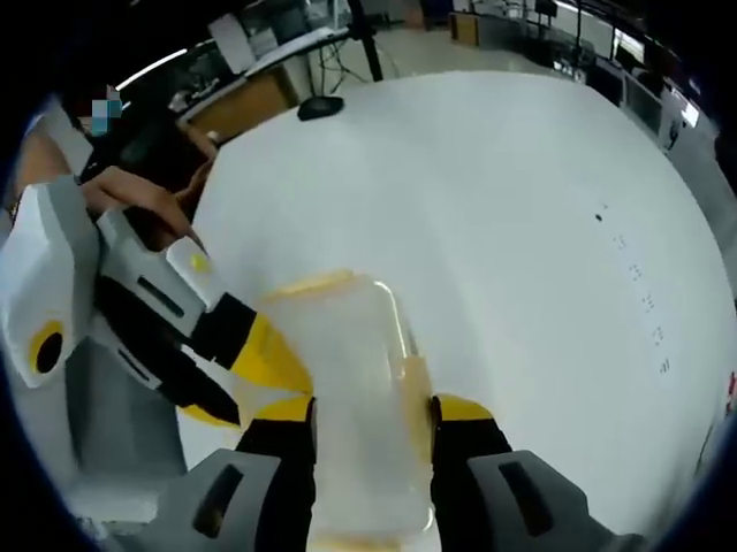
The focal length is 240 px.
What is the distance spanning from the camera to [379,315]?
0.211 m

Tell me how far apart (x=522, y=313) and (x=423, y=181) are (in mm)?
181

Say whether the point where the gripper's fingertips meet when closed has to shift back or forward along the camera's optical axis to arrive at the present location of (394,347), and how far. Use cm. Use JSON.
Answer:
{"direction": "forward", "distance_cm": 6.9}

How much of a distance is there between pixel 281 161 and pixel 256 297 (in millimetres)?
238

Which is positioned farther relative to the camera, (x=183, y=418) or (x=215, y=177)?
(x=215, y=177)

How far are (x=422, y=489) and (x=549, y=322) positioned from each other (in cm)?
18.1

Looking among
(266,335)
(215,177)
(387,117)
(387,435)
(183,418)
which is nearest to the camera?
(266,335)

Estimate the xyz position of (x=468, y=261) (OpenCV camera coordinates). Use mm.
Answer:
(88, -20, 214)

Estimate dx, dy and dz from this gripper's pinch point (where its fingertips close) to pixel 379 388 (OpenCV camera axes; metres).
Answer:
(-0.006, 0.031, 0.058)

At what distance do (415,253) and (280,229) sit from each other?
0.166m

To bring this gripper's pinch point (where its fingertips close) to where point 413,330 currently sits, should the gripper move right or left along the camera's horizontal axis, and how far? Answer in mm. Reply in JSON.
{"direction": "right", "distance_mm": 23}

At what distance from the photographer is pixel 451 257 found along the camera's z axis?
219 millimetres

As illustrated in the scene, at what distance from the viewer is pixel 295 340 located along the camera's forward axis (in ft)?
0.712

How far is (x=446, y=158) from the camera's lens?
0.274 meters

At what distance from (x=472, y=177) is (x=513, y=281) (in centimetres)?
13.6

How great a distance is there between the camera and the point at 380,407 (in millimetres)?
180

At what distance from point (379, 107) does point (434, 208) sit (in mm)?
275

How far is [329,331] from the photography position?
0.702ft

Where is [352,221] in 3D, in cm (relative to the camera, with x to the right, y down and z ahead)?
(-2.2, -6.7, 25.8)

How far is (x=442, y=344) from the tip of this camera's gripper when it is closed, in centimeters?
7.8

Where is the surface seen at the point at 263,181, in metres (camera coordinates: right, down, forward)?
(-0.174, -0.161, 0.334)

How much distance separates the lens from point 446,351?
0.187 metres

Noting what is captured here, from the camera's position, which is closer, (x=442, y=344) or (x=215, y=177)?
(x=442, y=344)

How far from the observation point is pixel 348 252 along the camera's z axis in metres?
0.243

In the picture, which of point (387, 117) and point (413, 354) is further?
point (387, 117)

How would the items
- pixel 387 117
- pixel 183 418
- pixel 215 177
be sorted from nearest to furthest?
pixel 183 418, pixel 387 117, pixel 215 177

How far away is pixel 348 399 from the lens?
187 millimetres
